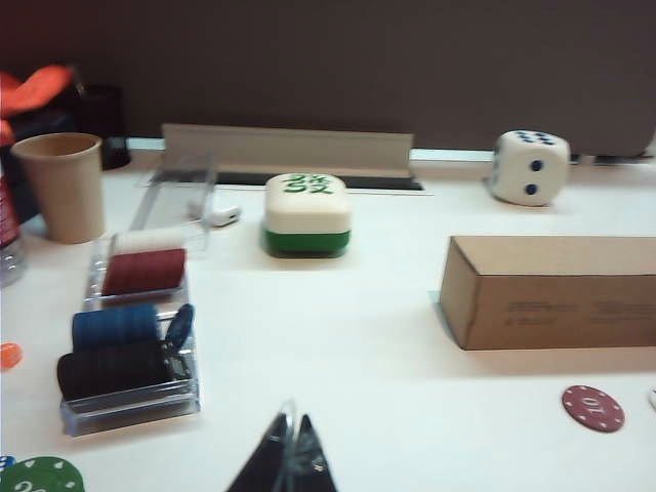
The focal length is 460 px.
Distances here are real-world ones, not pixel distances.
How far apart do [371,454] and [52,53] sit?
655 millimetres

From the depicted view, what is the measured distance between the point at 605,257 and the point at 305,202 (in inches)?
10.03

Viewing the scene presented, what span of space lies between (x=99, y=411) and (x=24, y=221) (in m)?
0.31

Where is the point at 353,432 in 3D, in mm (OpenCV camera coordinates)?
(10, 112, 283)

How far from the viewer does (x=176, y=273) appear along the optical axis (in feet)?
1.21

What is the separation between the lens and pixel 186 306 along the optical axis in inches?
12.63

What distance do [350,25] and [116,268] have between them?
0.46m

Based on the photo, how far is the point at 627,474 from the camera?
0.880 feet

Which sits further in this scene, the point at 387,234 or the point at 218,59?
the point at 218,59

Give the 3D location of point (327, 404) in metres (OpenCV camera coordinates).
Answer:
(-0.006, 0.101, 0.300)

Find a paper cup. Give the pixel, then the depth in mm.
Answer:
(62, 185), 426 mm

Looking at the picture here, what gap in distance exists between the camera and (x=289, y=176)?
1.607ft

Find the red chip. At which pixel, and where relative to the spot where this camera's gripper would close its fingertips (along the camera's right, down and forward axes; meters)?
(593, 408), offset (0.180, 0.069, 0.215)

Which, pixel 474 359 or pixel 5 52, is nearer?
pixel 474 359

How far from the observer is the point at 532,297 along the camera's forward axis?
339mm

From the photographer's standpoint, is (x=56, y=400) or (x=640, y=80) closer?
(x=56, y=400)

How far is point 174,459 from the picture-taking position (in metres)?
0.26

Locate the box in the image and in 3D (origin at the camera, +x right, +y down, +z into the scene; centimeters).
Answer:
(552, 293), at (15.7, 3.4, 34.0)

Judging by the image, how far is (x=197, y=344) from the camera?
0.34m

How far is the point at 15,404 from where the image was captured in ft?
0.93
